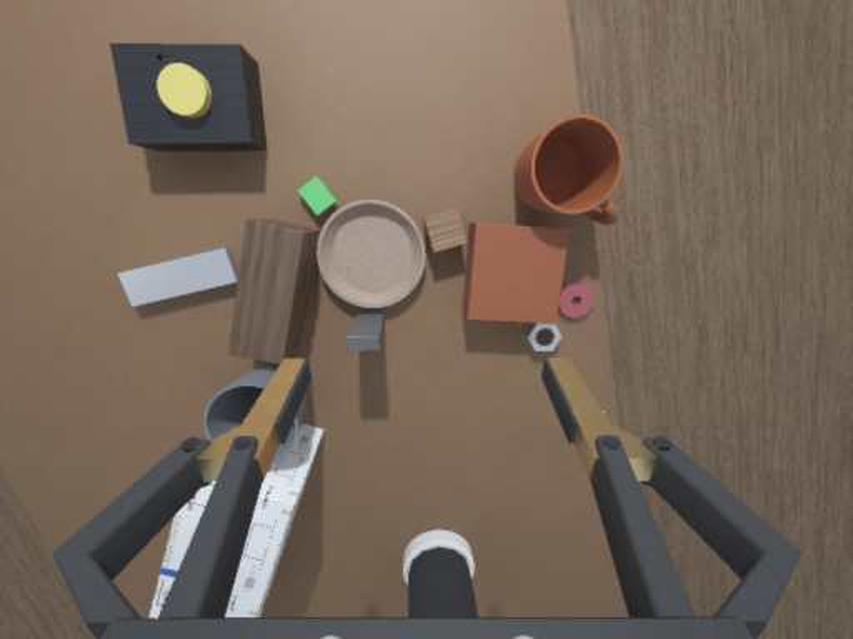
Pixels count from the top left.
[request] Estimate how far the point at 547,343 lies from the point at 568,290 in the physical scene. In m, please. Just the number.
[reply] 0.06
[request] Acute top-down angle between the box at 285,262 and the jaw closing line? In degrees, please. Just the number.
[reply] 76
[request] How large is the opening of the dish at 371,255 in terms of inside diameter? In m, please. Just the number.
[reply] 0.10
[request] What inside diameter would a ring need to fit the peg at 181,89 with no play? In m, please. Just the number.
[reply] 0.04
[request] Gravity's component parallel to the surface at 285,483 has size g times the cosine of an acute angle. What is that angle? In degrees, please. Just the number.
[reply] 0
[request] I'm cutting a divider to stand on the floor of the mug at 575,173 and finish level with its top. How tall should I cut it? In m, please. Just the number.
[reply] 0.07
